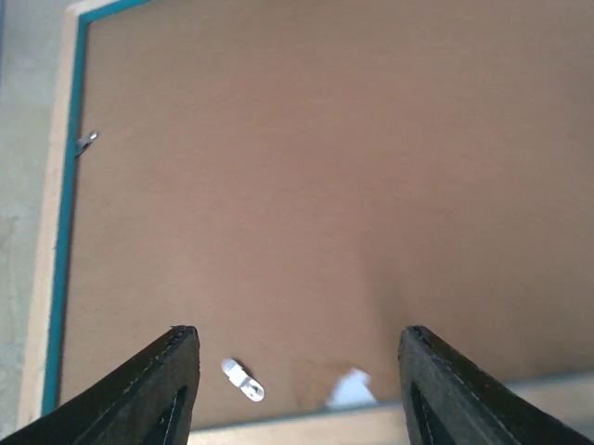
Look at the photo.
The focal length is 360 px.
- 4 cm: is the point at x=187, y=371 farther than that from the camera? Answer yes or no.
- yes
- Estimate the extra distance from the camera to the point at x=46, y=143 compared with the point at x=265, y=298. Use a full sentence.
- The point at x=46, y=143 is farther from the camera than the point at x=265, y=298 by 8.8 cm.
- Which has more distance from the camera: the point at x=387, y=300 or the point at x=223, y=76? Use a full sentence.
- Of the point at x=223, y=76 and the point at x=387, y=300, the one farther from the camera is the point at x=223, y=76.
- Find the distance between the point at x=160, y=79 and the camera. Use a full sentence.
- The distance between the lens and the point at x=160, y=79 is 26.2 cm.
